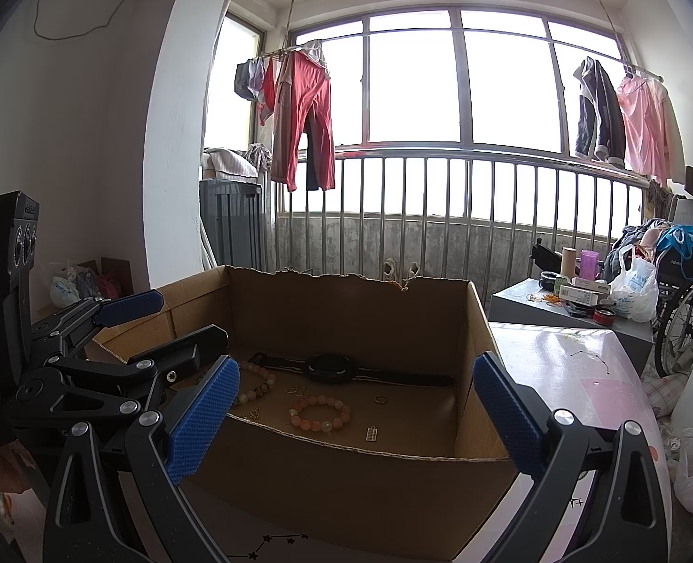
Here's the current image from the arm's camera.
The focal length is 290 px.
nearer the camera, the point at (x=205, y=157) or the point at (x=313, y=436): point at (x=313, y=436)
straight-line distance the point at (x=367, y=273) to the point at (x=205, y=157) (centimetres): 144.5
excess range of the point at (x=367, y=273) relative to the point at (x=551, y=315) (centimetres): 147.2
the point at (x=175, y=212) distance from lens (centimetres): 99.9
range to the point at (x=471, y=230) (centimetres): 179.6
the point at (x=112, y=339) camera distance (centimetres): 20.7
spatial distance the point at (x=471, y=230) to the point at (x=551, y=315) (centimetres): 121.7
